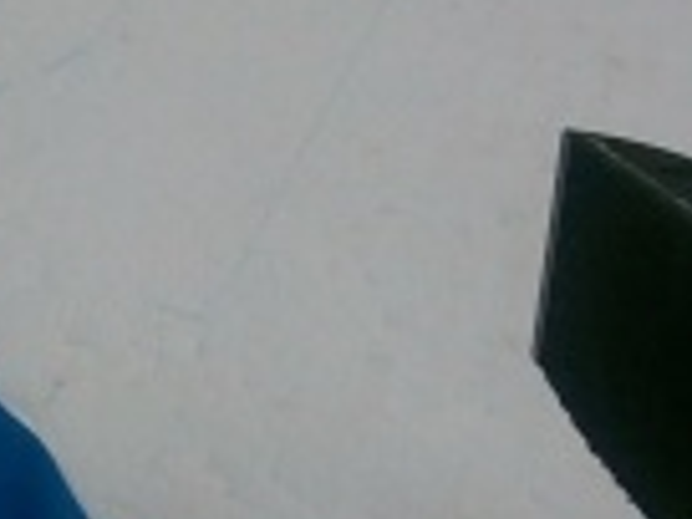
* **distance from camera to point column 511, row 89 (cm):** 29
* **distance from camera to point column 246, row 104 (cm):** 28
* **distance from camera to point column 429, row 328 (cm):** 23
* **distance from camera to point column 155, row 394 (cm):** 22
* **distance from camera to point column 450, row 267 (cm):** 24
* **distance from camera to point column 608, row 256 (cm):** 10
